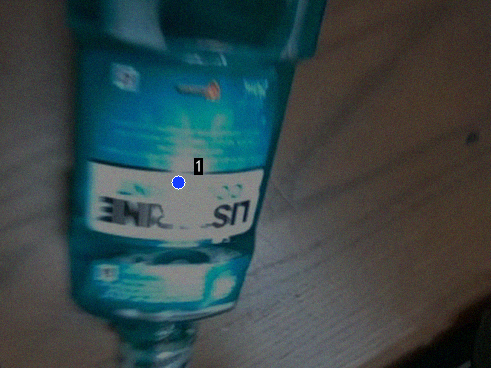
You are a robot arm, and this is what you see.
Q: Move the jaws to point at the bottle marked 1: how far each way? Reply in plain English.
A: You'd go 1.5 cm left and 1.1 cm up.
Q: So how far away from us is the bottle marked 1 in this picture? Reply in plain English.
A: 15.3 cm from the camera.
